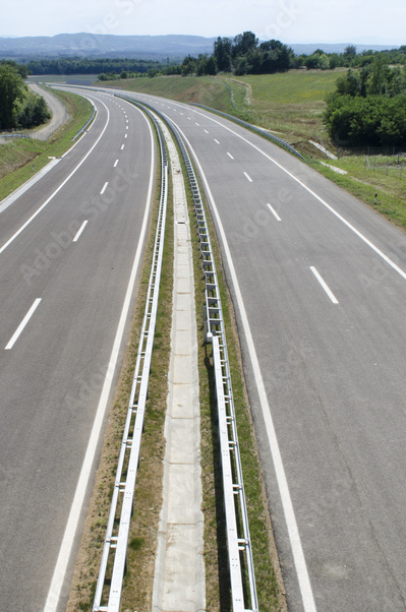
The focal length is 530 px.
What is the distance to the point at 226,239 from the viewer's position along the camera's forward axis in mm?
20970

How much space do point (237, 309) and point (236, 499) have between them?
270 inches

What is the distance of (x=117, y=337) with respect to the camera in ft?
45.8

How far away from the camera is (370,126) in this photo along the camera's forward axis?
4977 centimetres

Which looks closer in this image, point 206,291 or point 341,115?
point 206,291

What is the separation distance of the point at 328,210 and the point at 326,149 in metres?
24.6

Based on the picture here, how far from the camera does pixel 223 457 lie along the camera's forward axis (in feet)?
30.7

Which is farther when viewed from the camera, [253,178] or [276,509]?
[253,178]

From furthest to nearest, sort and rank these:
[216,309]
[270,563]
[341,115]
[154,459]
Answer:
[341,115]
[216,309]
[154,459]
[270,563]

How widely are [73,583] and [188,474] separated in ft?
8.84

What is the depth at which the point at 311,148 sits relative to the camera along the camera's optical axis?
1637 inches

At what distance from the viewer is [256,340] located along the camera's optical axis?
1384 centimetres

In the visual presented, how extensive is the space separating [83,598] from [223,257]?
12980 mm

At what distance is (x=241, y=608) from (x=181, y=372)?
6.02m

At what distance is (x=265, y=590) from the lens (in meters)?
7.90

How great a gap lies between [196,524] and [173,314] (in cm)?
702

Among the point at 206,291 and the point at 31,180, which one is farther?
the point at 31,180

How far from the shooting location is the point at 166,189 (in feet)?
89.8

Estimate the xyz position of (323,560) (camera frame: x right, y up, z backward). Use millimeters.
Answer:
(1685, -3571, -8351)

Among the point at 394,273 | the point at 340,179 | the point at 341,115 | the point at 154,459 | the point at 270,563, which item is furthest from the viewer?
the point at 341,115

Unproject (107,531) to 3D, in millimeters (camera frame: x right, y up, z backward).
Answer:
(-1384, -3151, -8014)

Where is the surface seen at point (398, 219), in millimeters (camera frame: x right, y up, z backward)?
(8528, 3900, -23549)

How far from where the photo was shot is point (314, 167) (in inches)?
1335
